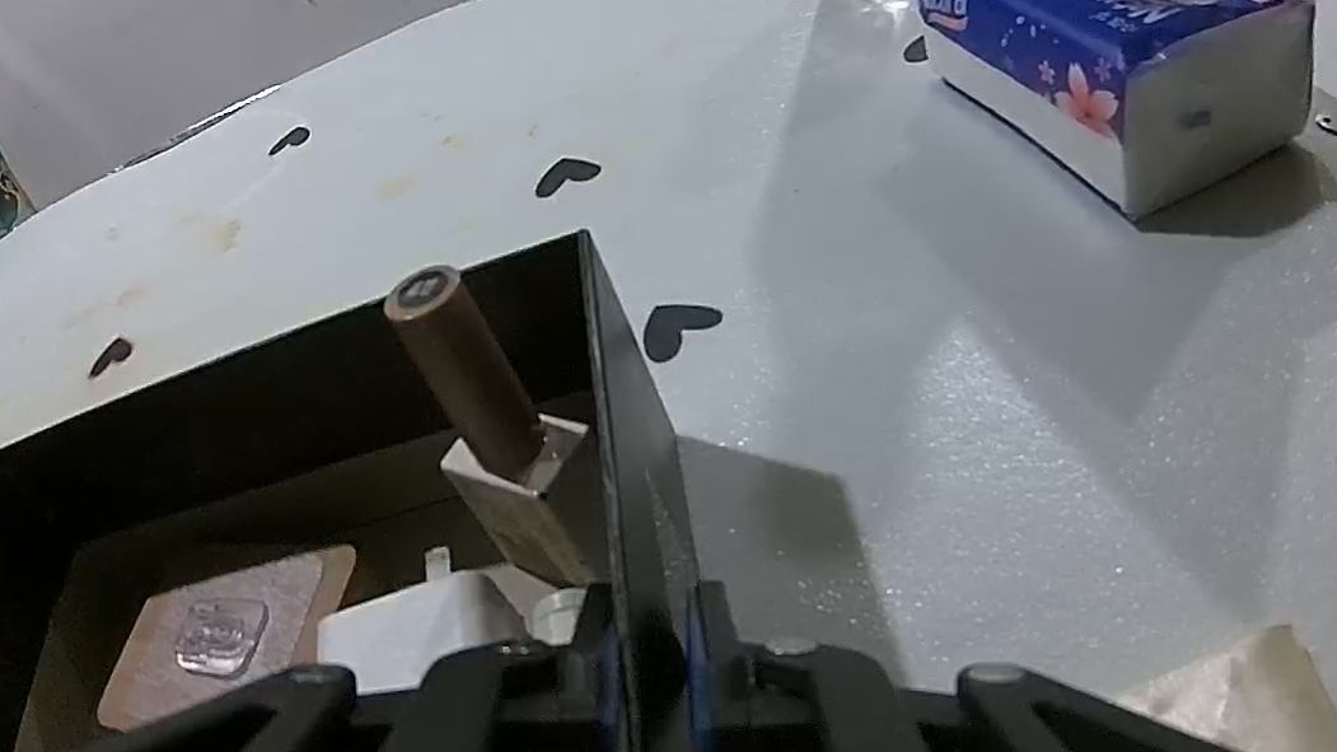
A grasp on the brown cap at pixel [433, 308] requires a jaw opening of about 1.7 centimeters.
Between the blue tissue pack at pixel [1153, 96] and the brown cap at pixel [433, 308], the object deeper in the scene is the blue tissue pack.
